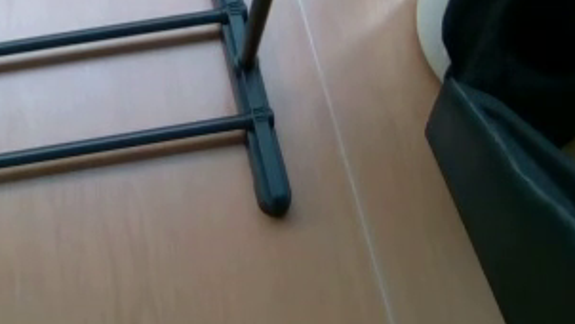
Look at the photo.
1. Camera-to-pixel (356,8) range, in centimeters? Just the number.
79.1
2. Camera-to-pixel (25,185) range, in centimeters? Just the number.
64.2
3. Camera-to-pixel (280,136) range, in centimeters? Just the number.
71.5
4. Camera-to-pixel (280,250) range, in centimeters? Just the number.
67.1
5. Camera-to-pixel (246,254) range, in centimeters? Just the number.
66.4
